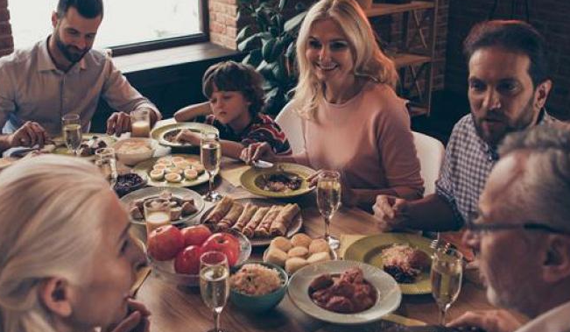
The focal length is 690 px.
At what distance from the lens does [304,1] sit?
4.88 meters

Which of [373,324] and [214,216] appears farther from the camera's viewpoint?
[214,216]

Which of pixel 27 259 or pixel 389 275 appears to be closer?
pixel 27 259

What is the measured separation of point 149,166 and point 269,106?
176cm

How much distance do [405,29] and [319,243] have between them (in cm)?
388

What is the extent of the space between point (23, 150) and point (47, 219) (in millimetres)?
1690

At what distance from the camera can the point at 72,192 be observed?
110 centimetres

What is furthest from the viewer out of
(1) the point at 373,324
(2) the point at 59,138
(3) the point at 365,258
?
(2) the point at 59,138

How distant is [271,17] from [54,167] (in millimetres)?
3298

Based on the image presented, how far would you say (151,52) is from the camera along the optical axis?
4629mm

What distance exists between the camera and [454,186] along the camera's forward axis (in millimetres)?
2394

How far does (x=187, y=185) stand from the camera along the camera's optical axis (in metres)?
2.39

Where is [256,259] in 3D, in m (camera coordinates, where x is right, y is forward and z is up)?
(-0.08, 1.92, -0.26)

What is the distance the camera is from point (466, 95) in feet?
19.4

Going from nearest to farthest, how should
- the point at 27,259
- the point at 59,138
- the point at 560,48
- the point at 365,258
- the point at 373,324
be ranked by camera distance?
1. the point at 27,259
2. the point at 373,324
3. the point at 365,258
4. the point at 59,138
5. the point at 560,48

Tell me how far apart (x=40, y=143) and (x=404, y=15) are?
3.48 metres

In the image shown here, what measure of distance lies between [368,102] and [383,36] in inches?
116

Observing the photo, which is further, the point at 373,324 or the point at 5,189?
the point at 373,324

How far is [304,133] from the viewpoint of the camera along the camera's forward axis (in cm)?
287

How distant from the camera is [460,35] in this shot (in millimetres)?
5969

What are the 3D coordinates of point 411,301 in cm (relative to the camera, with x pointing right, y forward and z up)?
(31, 172, -33)

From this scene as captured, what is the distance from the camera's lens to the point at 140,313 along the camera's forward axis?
1.51m

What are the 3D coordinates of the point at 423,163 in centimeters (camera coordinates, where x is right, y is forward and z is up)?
(53, 272, 1)
